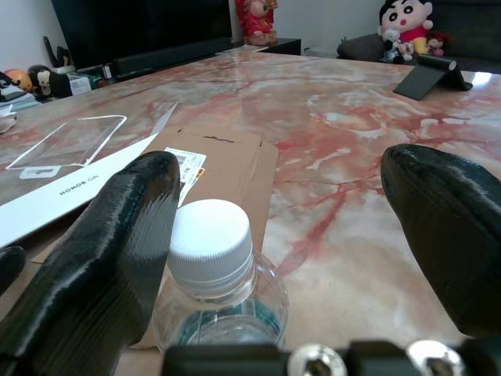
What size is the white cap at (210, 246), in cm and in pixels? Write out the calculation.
Real size ≈ 3.1 cm
Opposite edges: (210, 199), (210, 298)
Size in the image = 298 - 199 = 99 px
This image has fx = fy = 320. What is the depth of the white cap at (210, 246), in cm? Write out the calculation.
Depth = focal length * real size / size in the image = 320 * 3.1 / 99 = 10.0 cm
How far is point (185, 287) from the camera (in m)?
0.098
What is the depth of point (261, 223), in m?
0.289
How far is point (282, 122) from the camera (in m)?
0.495
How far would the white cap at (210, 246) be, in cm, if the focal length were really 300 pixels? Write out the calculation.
Depth = focal length * real size / size in the image = 300 * 3.1 / 99 = 9.4 cm
